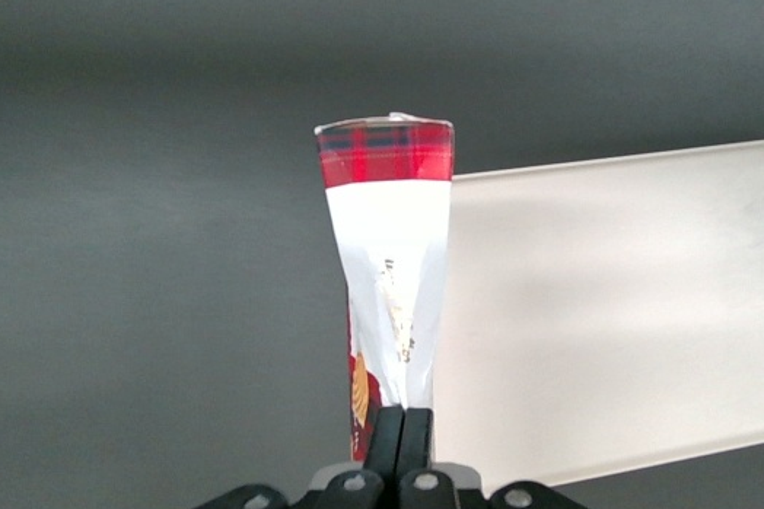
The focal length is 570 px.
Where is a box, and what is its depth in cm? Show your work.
Position in the image: (391, 245)
Opposite edges: (382, 118), (419, 406)
Apparent span = sqrt((419 - 382)**2 + (406 - 118)**2) = 290 px
Real span ~ 8.1 cm
Distance = focal length * real span / apparent span = 570 * 8.1 / 290 = 15.9 cm
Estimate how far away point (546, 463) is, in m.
0.47
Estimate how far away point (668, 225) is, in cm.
47.9
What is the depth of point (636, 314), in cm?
47.8
